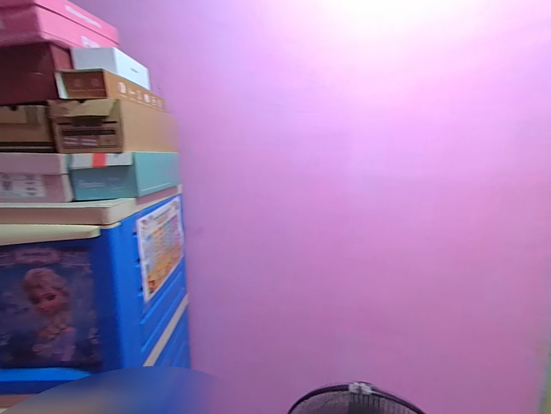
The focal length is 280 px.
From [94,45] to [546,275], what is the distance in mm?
1700

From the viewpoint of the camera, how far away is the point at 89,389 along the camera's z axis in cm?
68.7

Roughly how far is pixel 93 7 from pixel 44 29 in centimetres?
19.8

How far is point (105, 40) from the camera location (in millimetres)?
727

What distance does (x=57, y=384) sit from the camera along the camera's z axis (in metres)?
0.637

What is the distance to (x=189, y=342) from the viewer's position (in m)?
1.050

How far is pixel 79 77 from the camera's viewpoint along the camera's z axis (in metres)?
0.602

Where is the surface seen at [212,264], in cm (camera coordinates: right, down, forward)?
(-24.9, 22.5, 111.6)

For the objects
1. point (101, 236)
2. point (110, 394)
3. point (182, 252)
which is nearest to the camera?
point (101, 236)

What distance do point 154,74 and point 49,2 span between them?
1.206 ft

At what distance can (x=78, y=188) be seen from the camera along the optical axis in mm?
636

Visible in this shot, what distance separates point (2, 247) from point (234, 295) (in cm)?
79.2

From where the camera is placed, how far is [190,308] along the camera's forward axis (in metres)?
1.073

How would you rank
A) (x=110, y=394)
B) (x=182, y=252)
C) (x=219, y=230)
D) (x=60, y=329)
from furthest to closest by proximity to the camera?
(x=219, y=230)
(x=182, y=252)
(x=110, y=394)
(x=60, y=329)

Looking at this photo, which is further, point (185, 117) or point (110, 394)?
point (185, 117)

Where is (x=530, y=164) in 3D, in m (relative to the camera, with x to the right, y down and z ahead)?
(0.915, -0.153, 1.012)

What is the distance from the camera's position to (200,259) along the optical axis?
106.9 centimetres

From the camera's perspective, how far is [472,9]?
0.952 m

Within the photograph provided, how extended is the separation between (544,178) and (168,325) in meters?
1.367

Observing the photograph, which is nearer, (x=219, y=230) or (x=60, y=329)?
(x=60, y=329)

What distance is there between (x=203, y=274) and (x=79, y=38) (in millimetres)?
811

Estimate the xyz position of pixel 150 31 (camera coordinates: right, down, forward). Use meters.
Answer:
(-0.381, -0.538, 0.866)
